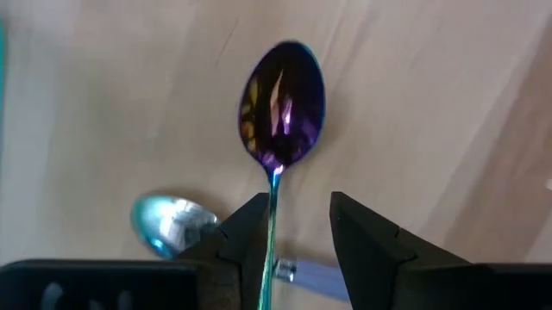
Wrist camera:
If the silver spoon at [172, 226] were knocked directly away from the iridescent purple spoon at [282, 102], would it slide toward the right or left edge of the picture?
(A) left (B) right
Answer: (A) left
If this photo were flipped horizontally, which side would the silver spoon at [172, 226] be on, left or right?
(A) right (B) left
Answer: (A) right
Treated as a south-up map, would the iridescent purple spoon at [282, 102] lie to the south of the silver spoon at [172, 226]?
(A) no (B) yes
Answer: (B) yes
